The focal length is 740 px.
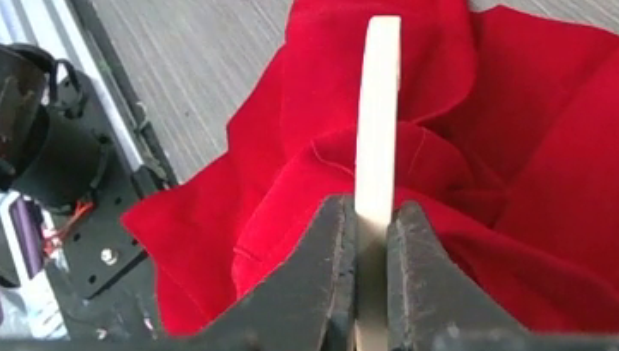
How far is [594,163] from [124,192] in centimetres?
32.7

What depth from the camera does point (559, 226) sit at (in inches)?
14.20

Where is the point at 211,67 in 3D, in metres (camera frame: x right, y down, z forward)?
(-0.072, -0.082, 0.563)

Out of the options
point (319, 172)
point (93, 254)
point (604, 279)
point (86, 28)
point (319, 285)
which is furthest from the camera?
point (86, 28)

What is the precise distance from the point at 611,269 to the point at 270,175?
0.215 metres

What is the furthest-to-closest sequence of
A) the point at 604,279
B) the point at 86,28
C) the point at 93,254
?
1. the point at 86,28
2. the point at 93,254
3. the point at 604,279

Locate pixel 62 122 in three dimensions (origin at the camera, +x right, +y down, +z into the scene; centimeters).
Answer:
(-16.7, -3.7, 52.6)

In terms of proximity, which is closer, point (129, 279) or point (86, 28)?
point (129, 279)

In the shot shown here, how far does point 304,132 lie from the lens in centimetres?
43.4

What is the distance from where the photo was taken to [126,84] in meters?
0.607

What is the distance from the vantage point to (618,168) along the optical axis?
35.8cm

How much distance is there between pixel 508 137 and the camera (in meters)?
0.402

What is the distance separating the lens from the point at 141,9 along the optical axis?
636 mm

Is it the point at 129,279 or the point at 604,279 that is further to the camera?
the point at 129,279

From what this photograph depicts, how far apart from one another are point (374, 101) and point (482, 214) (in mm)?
257

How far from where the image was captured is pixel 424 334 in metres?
0.079

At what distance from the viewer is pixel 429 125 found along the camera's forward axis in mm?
406

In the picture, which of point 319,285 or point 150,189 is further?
point 150,189

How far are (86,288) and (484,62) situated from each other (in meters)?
0.307

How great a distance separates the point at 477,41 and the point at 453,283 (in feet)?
1.182

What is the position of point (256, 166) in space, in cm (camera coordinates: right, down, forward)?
(-3.2, -0.6, 47.9)

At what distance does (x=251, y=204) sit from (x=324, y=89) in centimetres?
8.9

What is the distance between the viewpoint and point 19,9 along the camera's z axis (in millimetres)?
727
